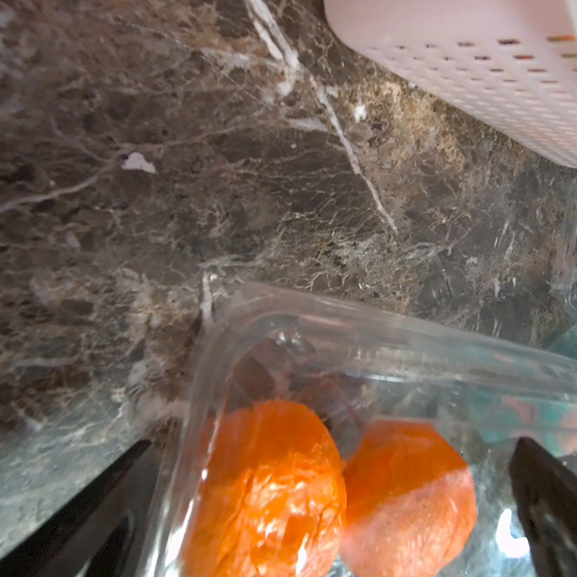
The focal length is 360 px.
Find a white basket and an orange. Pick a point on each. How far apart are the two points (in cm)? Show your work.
White basket: pixel (507, 26), depth ≈ 9.4 cm
Orange: pixel (271, 494), depth ≈ 10.7 cm
Difference in the image plane ≈ 13.8 cm
Depth difference = 10.7 - 9.4 = 1.3 cm
Total distance = √(difference in the image plane² + depth difference²) = √(13.8² + 1.3²) = 13.9 cm
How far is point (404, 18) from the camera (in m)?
0.114
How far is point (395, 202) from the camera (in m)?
0.194
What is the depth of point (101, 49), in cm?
10.4
